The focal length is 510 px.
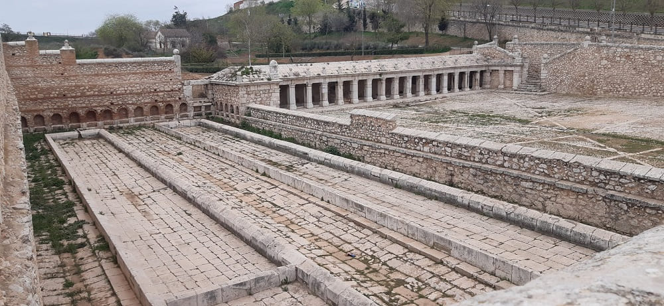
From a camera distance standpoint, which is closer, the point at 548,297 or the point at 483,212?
the point at 548,297

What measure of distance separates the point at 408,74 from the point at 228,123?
11.3m

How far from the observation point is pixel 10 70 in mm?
19844

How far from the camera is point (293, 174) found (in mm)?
12898

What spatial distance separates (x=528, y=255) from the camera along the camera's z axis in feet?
25.3

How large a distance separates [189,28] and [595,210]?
62.7 m

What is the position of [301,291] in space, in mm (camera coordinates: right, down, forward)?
(-425, 1942, 7152)

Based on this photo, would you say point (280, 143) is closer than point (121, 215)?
No

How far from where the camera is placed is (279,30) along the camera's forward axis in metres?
41.9

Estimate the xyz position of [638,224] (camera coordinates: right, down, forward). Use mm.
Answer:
(5149, 1194, 8547)

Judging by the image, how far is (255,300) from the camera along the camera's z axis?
688 centimetres

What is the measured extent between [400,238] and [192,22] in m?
71.4

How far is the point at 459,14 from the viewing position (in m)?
51.8

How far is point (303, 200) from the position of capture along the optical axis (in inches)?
436

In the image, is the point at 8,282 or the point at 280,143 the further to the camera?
the point at 280,143

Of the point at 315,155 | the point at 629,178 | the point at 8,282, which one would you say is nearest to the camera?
the point at 8,282

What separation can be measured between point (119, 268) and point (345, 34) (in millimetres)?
52459

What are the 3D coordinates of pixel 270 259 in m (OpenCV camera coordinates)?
(-0.98, 1.70, 8.16)

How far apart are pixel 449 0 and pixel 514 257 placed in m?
45.0

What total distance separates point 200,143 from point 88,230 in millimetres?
7886

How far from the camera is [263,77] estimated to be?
69.6 feet

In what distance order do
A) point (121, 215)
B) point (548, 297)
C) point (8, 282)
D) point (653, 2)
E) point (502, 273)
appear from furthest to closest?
point (653, 2) → point (121, 215) → point (502, 273) → point (8, 282) → point (548, 297)

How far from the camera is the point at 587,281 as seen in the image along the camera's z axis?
3131 millimetres
